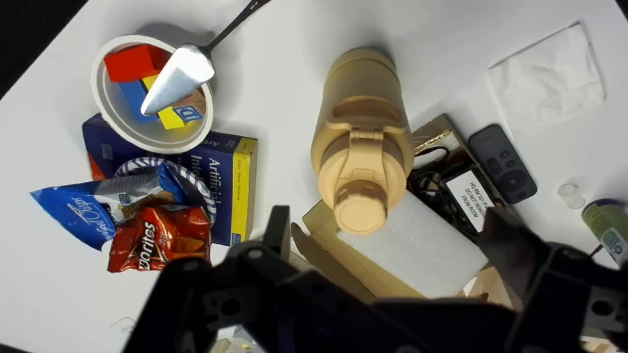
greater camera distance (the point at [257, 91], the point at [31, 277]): The point at [31, 277]
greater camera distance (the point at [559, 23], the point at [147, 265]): The point at [147, 265]
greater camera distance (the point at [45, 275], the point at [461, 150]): The point at [45, 275]
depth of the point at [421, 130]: 48.8 centimetres
